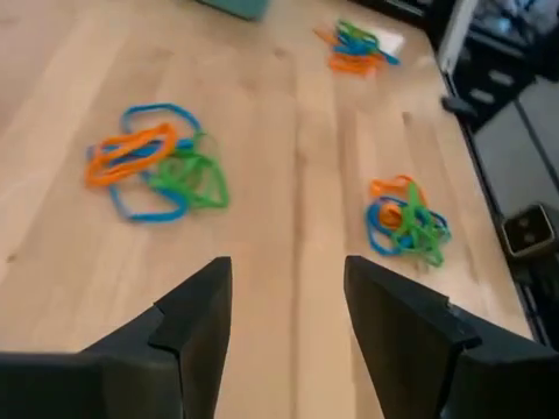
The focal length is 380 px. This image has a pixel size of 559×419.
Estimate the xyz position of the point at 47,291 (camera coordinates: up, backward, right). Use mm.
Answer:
(-50, -218, -141)

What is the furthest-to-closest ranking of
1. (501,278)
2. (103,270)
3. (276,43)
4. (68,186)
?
(276,43)
(501,278)
(68,186)
(103,270)

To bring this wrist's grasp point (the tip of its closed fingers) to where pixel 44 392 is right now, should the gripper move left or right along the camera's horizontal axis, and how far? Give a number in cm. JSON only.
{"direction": "left", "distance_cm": 2.4}

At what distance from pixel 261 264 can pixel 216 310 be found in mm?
205

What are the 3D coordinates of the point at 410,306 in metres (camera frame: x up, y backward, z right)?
(-0.019, -0.074, 0.025)

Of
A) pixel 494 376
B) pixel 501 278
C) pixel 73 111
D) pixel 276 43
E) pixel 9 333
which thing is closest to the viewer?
pixel 494 376

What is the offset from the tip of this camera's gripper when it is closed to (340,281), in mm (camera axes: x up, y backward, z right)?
(-37, -195, 46)

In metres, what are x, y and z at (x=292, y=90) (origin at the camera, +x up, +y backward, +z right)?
(0.132, -0.422, 0.014)

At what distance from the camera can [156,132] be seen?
0.989 ft

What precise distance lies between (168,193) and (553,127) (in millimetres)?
3024

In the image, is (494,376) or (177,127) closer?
(494,376)

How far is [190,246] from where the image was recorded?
0.272 meters

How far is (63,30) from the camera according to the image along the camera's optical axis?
344mm

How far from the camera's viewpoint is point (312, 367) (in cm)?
25.7

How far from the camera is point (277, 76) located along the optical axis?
1.400 feet

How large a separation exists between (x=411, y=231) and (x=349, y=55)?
10.72 inches

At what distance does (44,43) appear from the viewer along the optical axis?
326mm

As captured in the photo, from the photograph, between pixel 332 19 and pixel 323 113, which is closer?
pixel 323 113

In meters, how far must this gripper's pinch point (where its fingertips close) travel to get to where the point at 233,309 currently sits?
0.160

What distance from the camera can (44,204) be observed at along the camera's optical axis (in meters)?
0.246

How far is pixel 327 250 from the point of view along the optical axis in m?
0.317

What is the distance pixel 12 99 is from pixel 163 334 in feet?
1.019

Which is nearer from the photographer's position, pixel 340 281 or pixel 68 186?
pixel 68 186

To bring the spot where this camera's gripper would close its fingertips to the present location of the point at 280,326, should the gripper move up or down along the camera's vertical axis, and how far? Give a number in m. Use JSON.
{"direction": "down", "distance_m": 0.062}

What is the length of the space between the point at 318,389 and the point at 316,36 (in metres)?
0.435

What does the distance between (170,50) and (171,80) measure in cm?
4.7

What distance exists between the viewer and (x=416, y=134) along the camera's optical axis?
46.4 cm
